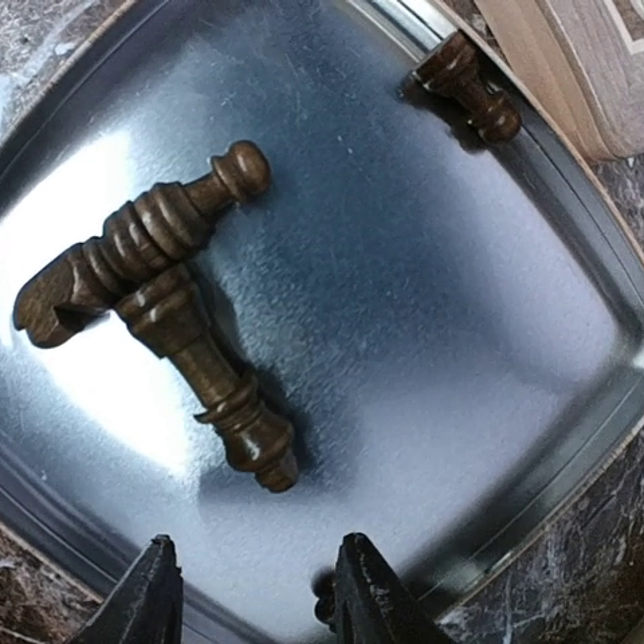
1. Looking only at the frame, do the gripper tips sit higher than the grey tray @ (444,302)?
no
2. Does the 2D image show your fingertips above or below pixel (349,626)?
above
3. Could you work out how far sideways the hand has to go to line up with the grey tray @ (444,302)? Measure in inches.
1.8 in to the right
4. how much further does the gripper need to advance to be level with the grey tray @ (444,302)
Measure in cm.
3.5 cm
